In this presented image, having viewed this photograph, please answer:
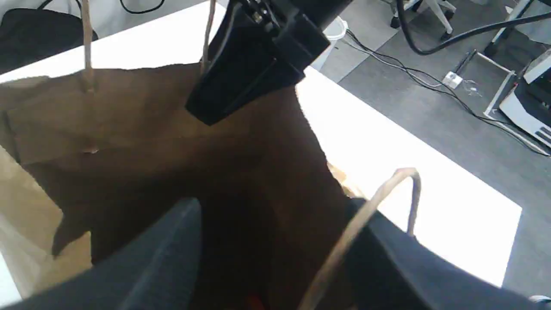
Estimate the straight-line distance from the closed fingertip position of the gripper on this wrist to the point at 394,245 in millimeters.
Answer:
43

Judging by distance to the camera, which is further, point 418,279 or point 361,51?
point 361,51

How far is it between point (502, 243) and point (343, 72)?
2028 millimetres

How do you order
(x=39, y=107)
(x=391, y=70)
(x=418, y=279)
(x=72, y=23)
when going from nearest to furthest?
(x=418, y=279), (x=39, y=107), (x=72, y=23), (x=391, y=70)

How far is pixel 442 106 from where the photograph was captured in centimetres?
240.6

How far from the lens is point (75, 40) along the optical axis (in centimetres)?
125.0

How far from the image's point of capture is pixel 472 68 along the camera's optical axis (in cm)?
289.7

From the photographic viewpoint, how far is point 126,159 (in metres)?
0.277

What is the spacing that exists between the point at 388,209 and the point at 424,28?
312.9 centimetres

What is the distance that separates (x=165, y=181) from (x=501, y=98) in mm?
2927

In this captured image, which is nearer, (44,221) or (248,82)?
(44,221)

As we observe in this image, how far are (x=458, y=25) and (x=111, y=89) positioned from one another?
12.161 ft

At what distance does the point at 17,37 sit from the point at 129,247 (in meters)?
1.348

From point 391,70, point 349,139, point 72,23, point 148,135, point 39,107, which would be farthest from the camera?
point 391,70

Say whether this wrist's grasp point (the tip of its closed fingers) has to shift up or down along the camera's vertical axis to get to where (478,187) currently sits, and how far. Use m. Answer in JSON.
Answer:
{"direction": "down", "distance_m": 0.064}

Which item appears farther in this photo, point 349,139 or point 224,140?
point 349,139

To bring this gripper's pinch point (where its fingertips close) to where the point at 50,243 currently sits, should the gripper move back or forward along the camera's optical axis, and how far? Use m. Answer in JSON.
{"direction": "forward", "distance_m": 0.050}

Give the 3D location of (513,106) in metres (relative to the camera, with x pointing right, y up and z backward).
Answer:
(1.509, 0.159, -2.435)

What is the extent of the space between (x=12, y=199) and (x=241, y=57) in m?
0.130

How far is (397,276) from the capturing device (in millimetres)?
79

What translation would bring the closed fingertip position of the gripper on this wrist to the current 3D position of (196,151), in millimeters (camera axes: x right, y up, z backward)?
(-59, 15, -176)

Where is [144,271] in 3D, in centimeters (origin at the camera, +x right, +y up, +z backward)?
(-2.4, -2.6, -7.4)

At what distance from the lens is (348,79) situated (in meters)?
2.346

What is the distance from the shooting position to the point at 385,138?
0.687 meters

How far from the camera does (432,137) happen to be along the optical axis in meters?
2.148

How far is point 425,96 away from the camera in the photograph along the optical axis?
95.99 inches

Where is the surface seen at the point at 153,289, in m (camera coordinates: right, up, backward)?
(-0.022, -0.030, -0.074)
